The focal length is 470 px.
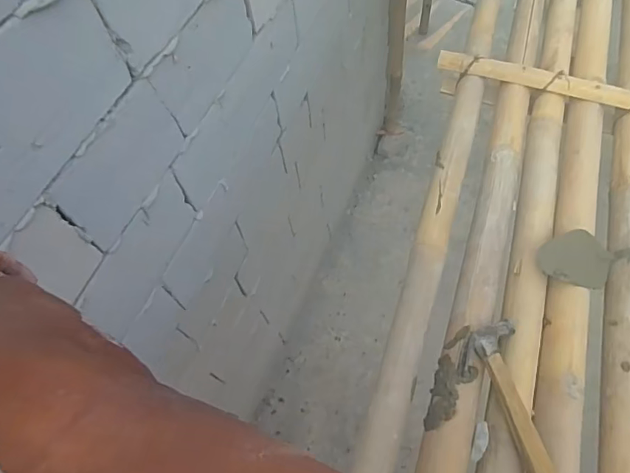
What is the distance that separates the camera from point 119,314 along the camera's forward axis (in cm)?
98.1

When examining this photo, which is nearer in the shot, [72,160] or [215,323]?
[72,160]

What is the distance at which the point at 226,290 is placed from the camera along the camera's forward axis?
4.892ft

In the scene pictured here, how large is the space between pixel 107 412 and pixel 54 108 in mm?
585

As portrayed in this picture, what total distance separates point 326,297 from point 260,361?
54.1cm

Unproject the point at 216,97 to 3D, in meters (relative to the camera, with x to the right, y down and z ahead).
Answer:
(-0.212, -0.306, 1.028)

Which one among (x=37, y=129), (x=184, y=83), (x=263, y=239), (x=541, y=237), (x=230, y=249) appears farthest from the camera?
(x=263, y=239)

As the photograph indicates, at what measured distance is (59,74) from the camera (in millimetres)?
644

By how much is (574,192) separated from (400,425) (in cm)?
46.7

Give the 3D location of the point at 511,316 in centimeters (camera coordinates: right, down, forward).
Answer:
(29.1, 11.8, 68.1)

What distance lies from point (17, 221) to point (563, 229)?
0.80 m

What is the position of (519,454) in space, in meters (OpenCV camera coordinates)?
(0.255, 0.269, 0.585)

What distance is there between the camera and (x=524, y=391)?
2.117 feet

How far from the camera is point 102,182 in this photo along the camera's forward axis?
800mm

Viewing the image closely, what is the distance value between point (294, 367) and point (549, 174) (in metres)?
1.88

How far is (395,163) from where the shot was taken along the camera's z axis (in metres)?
2.90

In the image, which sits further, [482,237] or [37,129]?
[482,237]

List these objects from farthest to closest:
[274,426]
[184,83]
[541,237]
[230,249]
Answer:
[274,426], [230,249], [184,83], [541,237]

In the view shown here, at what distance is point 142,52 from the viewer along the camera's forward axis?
0.77 m

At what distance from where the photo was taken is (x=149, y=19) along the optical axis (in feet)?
2.47

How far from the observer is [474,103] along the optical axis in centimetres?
83.0

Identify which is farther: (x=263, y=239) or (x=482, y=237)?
(x=263, y=239)

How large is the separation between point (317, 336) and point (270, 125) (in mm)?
1395
